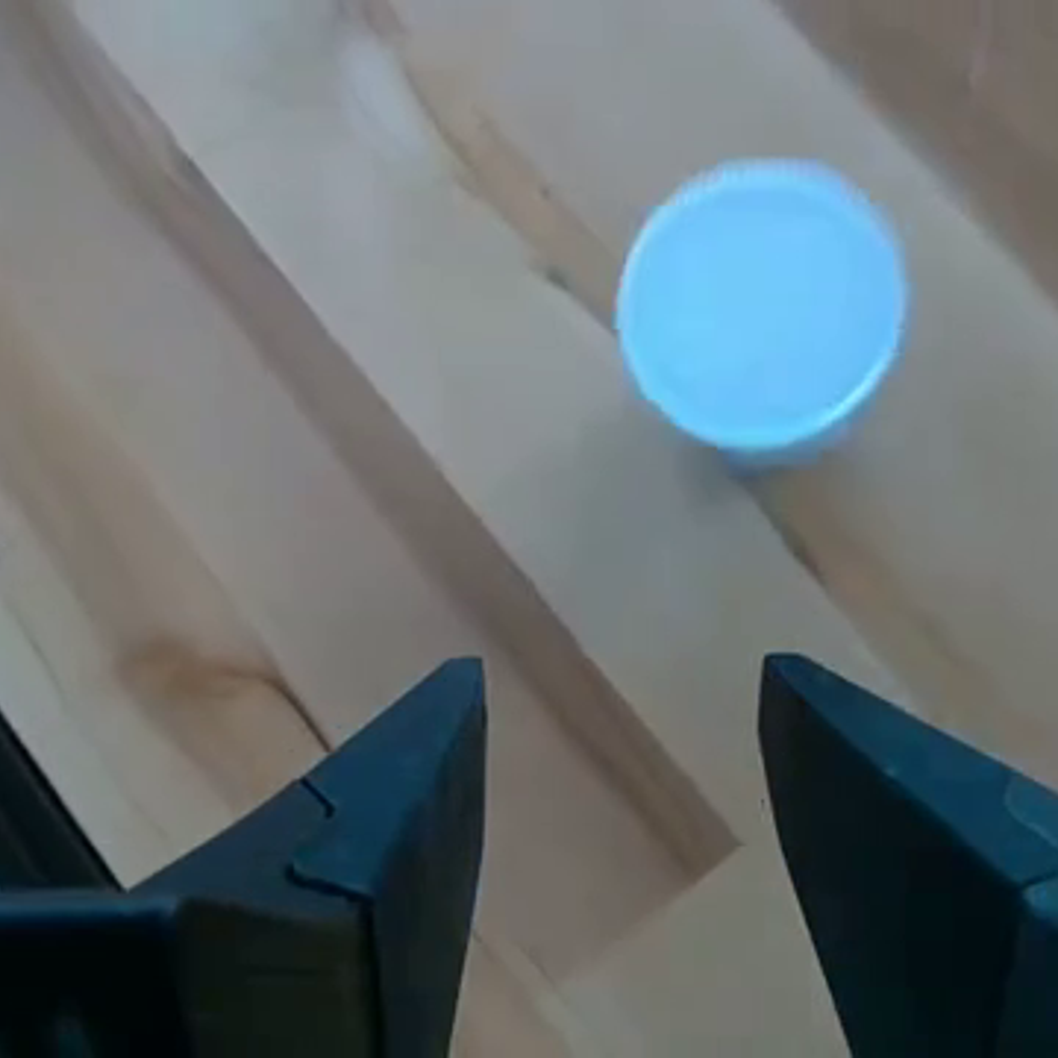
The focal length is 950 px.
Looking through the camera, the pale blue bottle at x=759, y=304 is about 9cm away.
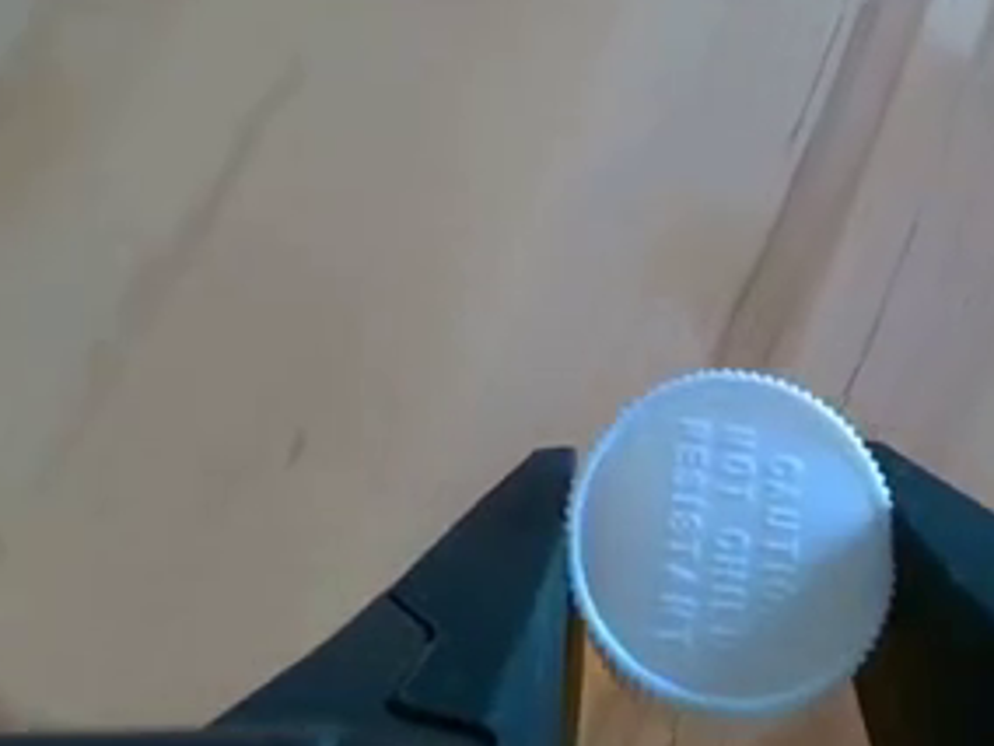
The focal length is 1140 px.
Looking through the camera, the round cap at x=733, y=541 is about 9cm away.
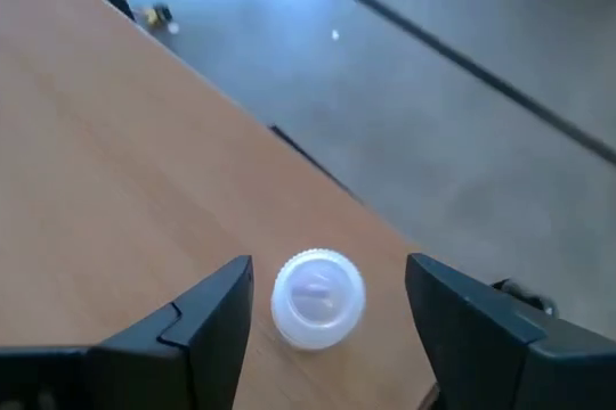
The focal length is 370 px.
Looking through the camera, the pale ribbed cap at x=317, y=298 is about 13cm away.
